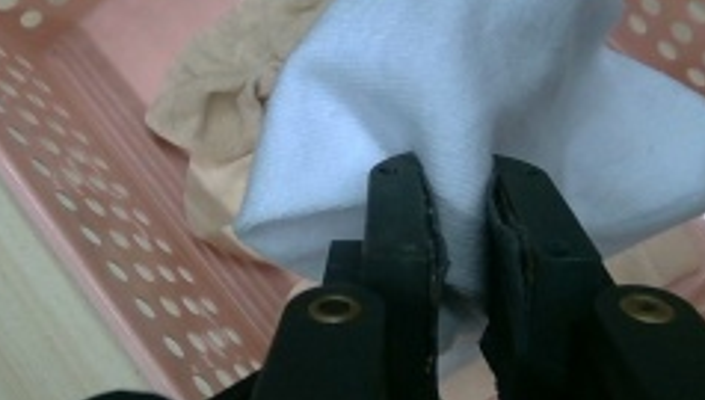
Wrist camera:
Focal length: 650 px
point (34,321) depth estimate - 28.2 centimetres
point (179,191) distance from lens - 27.8 centimetres
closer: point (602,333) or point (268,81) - point (602,333)
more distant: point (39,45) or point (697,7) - point (39,45)
